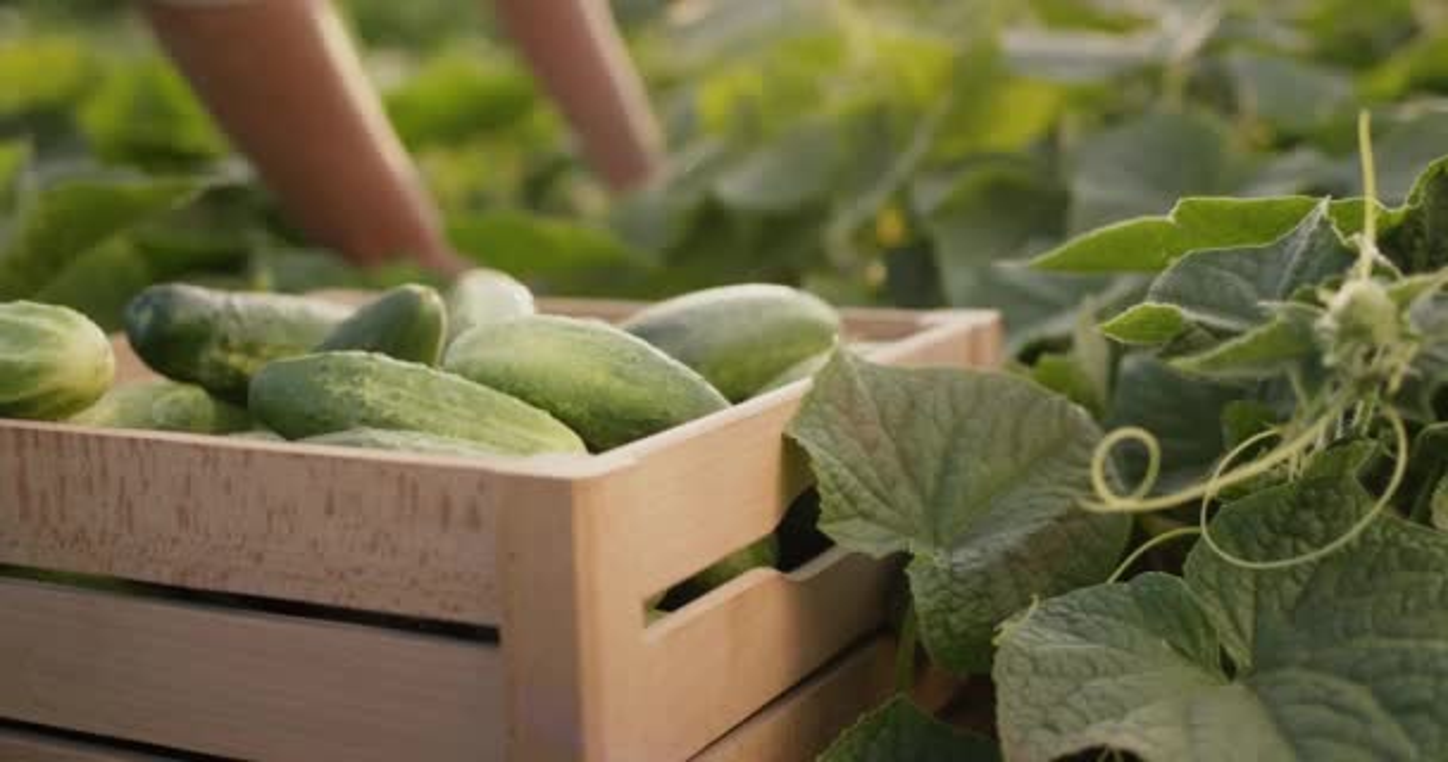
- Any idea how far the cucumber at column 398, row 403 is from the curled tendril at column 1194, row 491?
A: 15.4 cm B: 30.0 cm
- B
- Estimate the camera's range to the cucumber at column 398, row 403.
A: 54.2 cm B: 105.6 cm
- B
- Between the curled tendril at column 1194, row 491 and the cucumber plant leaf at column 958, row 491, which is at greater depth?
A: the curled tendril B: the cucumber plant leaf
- B
